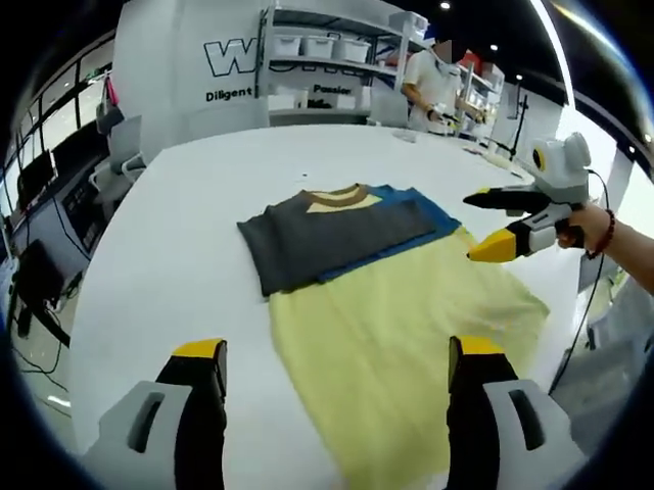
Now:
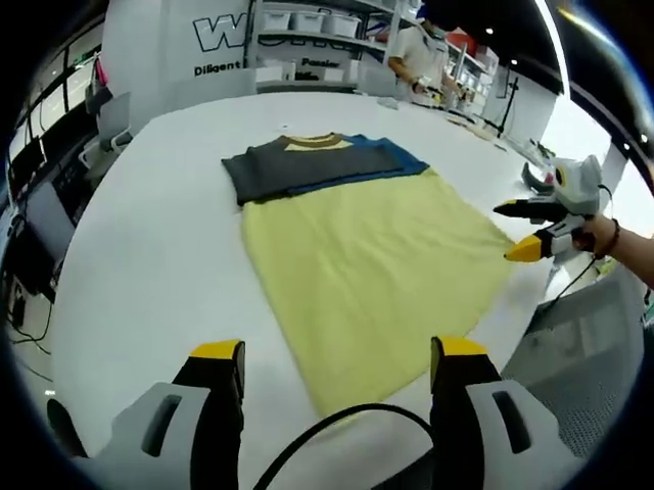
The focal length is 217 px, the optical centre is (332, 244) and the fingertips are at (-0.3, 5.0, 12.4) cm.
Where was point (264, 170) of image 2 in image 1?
[289, 247]
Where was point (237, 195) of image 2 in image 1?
[260, 280]
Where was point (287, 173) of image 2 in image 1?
[315, 250]
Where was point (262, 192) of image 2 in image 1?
[290, 281]
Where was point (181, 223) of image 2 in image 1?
[200, 308]
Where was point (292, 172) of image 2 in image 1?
[320, 248]
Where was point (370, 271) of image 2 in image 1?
[407, 371]
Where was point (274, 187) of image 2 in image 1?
[303, 273]
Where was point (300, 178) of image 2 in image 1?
[330, 257]
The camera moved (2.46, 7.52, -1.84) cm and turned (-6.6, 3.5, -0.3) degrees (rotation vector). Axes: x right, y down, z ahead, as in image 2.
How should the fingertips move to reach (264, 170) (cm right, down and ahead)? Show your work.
In image 1: (289, 247)
Lens distortion: too large to triangulate
Depth by eye ~ 29.5 cm
Right of the camera ~ -10.0 cm
Down from the camera ~ -10.9 cm
From the fingertips = (right, down, depth) - fingertips = (-10.0, -10.9, 29.5) - (-0.3, 5.0, 12.4) = (-9.7, -15.9, 17.1) cm
Between the fingers? no
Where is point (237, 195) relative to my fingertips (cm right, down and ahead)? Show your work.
In image 1: (260, 280)
Lens distortion: too large to triangulate
Depth by eye ~ 24.6 cm
Right of the camera ~ -11.7 cm
Down from the camera ~ -6.1 cm
From the fingertips = (right, down, depth) - fingertips = (-11.7, -6.1, 24.6) - (-0.3, 5.0, 12.4) = (-11.4, -11.1, 12.2) cm
Between the fingers? no
